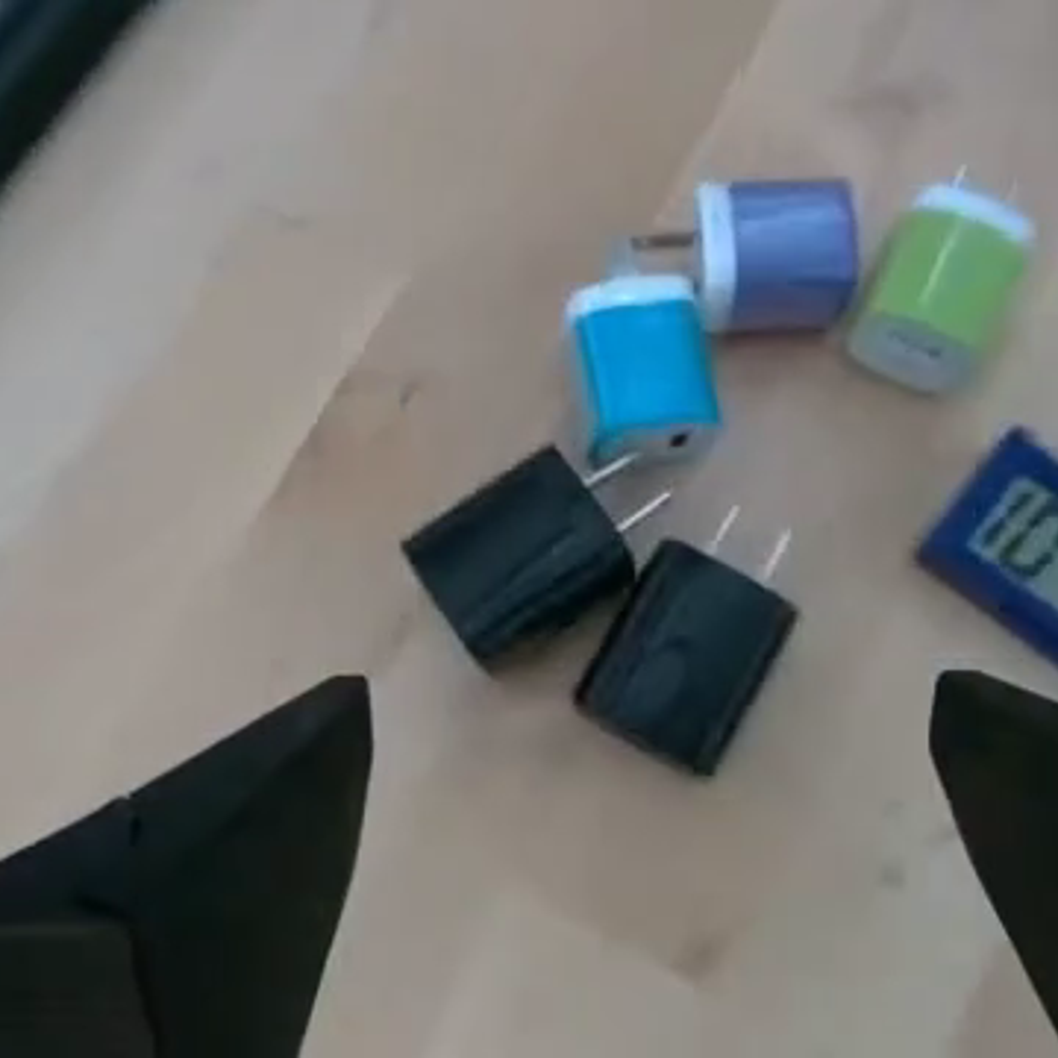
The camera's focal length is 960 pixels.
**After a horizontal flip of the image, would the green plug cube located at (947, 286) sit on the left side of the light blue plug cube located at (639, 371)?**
Yes.

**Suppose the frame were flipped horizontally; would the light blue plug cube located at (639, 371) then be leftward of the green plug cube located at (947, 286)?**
No.

